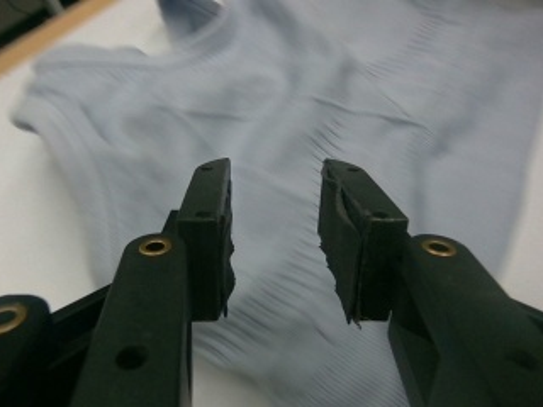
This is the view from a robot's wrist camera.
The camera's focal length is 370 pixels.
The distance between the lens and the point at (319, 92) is 24 centimetres.
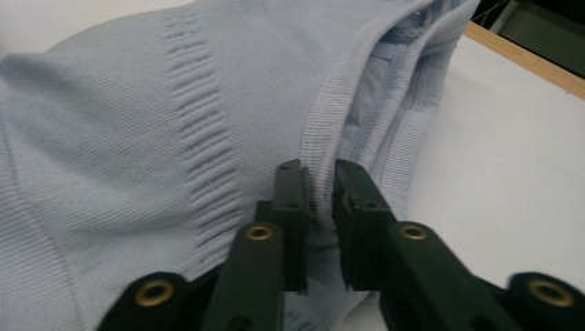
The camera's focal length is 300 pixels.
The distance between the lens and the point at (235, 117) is 11 centimetres.
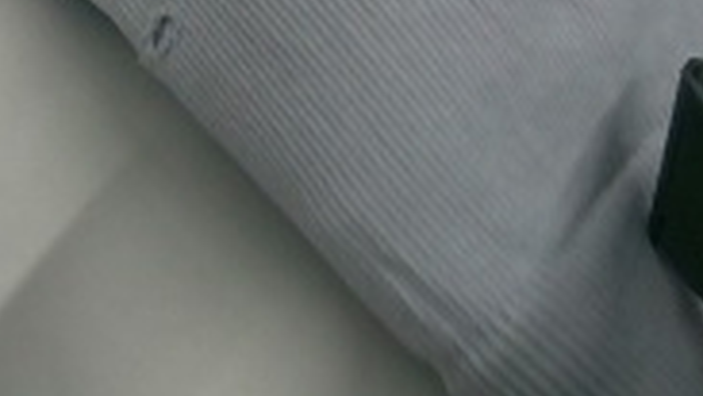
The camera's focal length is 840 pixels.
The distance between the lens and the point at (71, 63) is 13 centimetres.
